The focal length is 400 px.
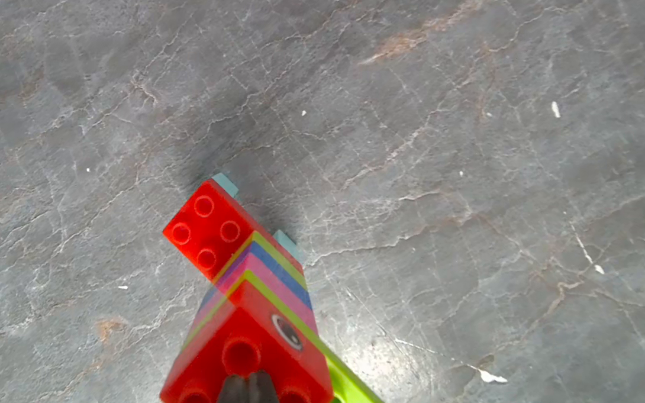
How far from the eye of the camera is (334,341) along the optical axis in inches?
10.02

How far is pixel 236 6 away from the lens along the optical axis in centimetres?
22.3

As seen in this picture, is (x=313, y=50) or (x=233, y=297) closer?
(x=233, y=297)

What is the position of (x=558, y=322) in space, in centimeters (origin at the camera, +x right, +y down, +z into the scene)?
(13.3, 6.3, 26.9)

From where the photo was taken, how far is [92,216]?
22.7cm

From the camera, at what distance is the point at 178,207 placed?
0.764 ft

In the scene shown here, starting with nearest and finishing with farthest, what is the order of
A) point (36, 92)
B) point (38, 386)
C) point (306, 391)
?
point (306, 391) → point (36, 92) → point (38, 386)

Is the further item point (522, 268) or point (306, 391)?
point (522, 268)

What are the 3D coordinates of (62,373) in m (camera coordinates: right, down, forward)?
(-0.165, 0.102, 0.236)

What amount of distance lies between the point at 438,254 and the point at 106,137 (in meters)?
0.211

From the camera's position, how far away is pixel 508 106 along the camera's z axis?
0.251 m

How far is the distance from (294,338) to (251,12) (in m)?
0.183

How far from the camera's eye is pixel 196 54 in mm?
223

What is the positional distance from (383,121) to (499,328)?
13.2 centimetres

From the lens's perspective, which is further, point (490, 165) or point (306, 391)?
point (490, 165)

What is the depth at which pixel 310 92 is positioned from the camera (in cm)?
23.5

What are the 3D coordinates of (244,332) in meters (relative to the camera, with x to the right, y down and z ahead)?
(-0.020, 0.029, 0.098)

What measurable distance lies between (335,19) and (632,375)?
0.258 metres

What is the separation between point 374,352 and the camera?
258mm

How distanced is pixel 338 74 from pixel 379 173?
0.197 feet

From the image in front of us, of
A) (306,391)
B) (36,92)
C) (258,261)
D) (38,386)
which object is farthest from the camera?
(38,386)

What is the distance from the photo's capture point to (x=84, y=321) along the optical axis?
234 mm

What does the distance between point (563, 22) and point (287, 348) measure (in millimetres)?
245
